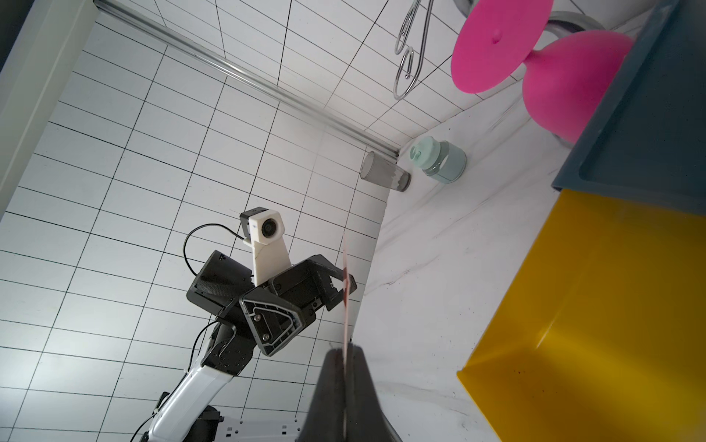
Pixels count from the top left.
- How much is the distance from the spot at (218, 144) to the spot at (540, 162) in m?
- 0.802 m
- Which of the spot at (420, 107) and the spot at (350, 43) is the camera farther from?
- The spot at (420, 107)
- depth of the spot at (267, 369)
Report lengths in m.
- 0.779 m
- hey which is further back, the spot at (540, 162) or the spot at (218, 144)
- The spot at (218, 144)
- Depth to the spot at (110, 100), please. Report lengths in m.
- 0.665 m
